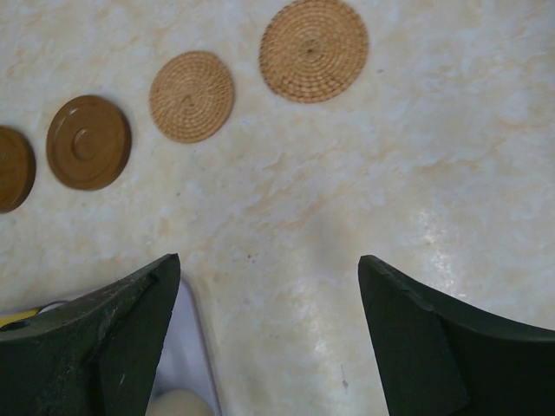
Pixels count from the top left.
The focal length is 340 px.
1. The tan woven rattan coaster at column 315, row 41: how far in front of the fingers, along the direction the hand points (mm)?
About 259 millimeters along the axis.
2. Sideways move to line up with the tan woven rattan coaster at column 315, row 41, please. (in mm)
Just about 42 millimeters right.
